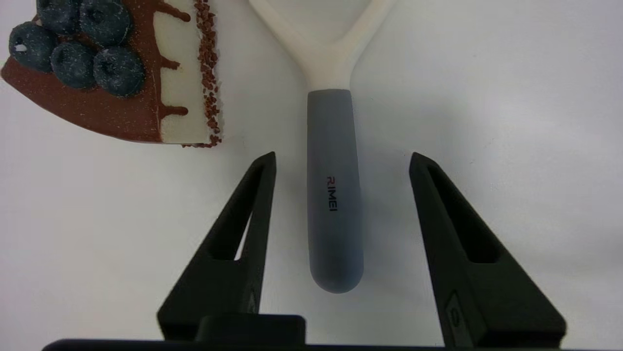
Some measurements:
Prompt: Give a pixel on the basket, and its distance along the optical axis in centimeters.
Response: basket not visible

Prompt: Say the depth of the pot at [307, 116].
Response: no pot visible

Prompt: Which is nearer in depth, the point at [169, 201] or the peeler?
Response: the peeler

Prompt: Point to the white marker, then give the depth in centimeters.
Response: can't see any white marker

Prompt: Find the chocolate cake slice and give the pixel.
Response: [112, 73]

